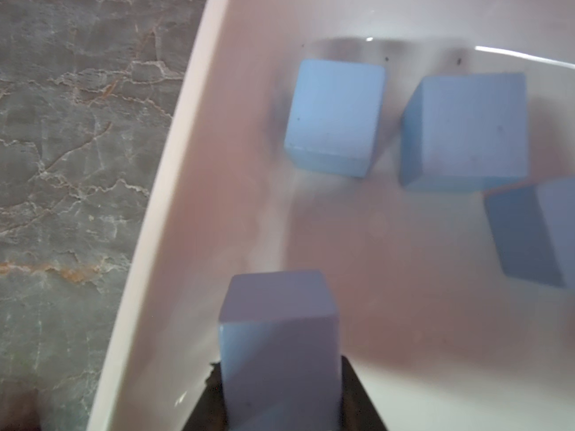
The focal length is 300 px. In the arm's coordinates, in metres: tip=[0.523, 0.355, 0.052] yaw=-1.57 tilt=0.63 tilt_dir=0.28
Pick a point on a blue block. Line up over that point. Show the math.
Blue block: at (279, 343)
Going straight down, the gripper lands at: (279, 378)
Gap right in the picture ≈ 0.005 m
Gap up in the picture ≈ 0.017 m
Picture right, in the arm's axes = (cos(yaw), sin(yaw)) = (cos(-1.57), sin(-1.57)) = (0.001, -1.000)
Picture up, in the arm's axes = (-sin(yaw), cos(yaw)) = (1.000, 0.001)
Move = gap right × picture right + gap up × picture up = 0.005 × (0.001, -1.000) + 0.017 × (1.000, 0.001) = (0.017, -0.005) m
Goal = tip + move = (0.523, 0.355) + (0.017, -0.005) = (0.540, 0.350) m
Distance to move = √(0.017² + (-0.005)²) = 0.018 m
Lined up before the move (within 0.02 m)? 0.018 < 0.02, so yes
